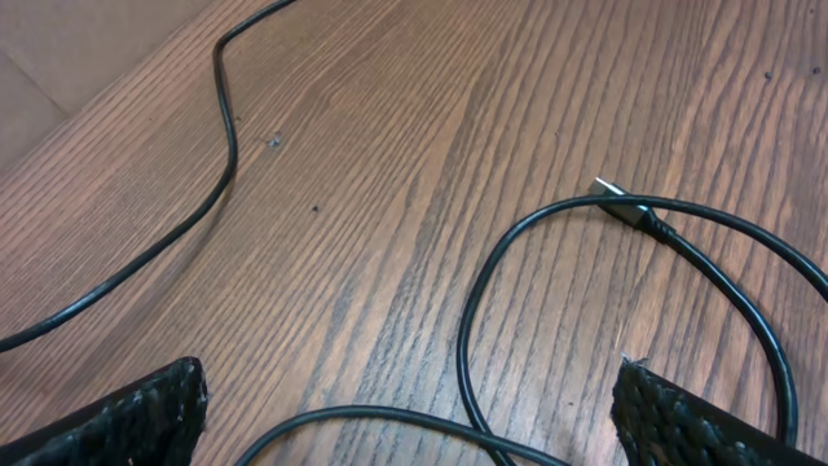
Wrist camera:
To face the silvery plug located at x=606, y=192 head-on, the hand should translate 92 millimeters to the right and 1 millimeter up.
The silvery plug located at x=606, y=192 lies ahead of the gripper tips, along the gripper axis, by 120 millimeters.
